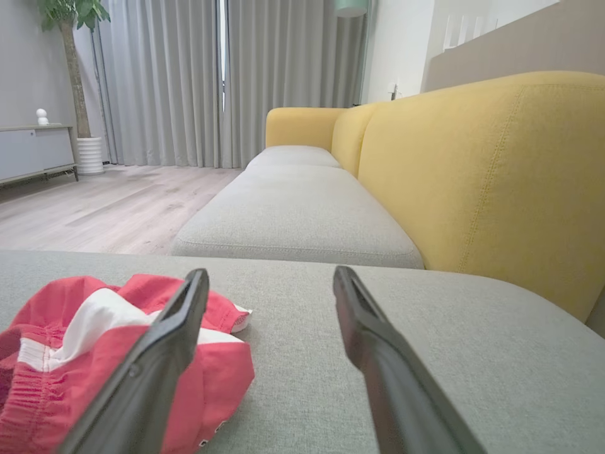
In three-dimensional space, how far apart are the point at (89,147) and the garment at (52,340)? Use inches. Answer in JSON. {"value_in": 135.7}
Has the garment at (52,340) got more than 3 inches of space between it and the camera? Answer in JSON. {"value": true}
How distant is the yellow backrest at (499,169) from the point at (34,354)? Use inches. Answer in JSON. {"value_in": 25.9}
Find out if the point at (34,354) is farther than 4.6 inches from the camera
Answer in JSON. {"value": true}
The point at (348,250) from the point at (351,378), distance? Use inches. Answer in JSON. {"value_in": 16.4}
